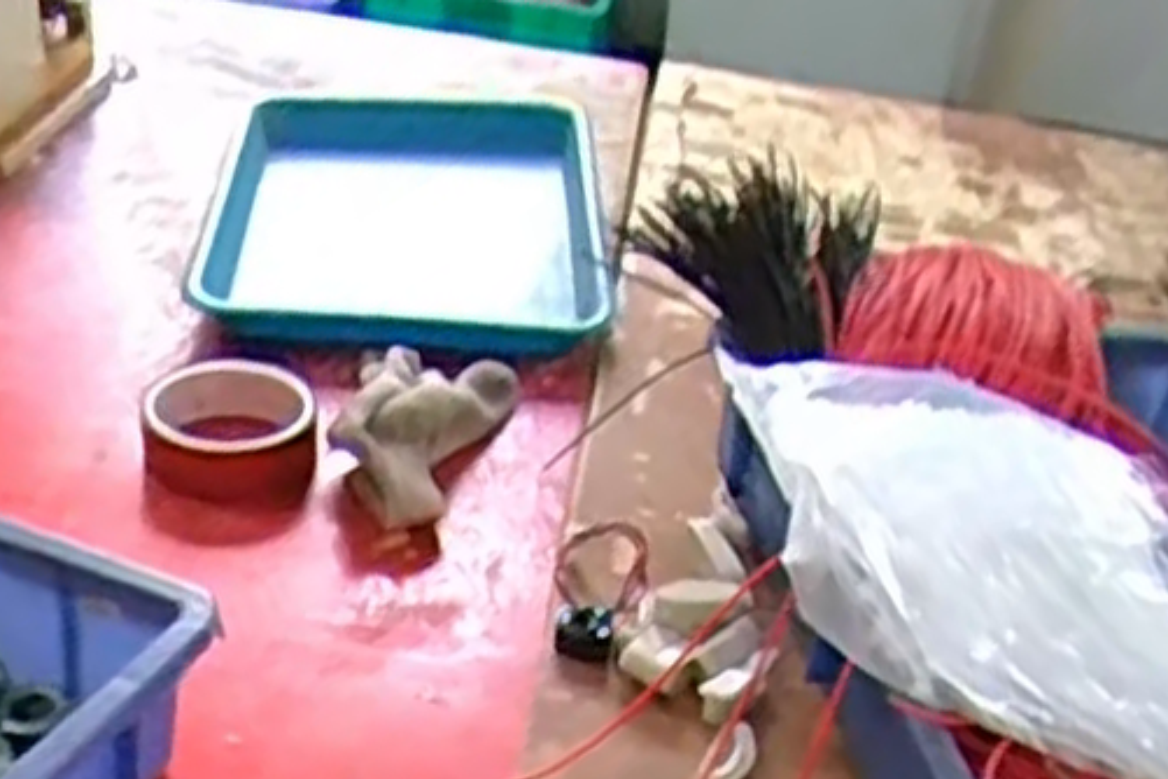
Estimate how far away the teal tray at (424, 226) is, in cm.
104.7
